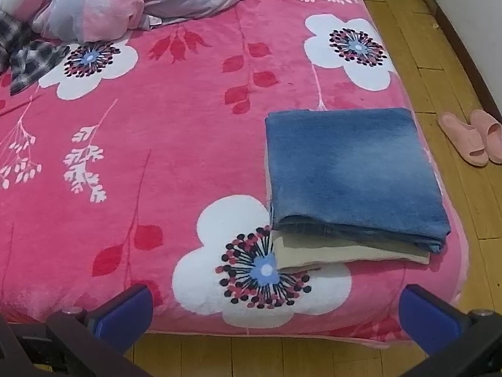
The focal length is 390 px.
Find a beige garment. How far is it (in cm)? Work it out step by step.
Location: (297, 251)
Opposite edges: (273, 250), (428, 263)
Apparent span = √((428 − 273)² + (263 − 250)²) = 156 px
Physical span ≈ 21.2 cm
Depth = focal length × physical span / apparent span = 390 × 21.2 / 156 = 53.0 cm
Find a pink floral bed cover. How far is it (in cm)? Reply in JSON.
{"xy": [121, 171], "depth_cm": 61.8}
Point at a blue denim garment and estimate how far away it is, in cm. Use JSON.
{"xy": [351, 173], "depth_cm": 50.4}
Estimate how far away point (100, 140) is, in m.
0.657
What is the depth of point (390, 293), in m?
0.519
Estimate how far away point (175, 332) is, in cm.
56.6
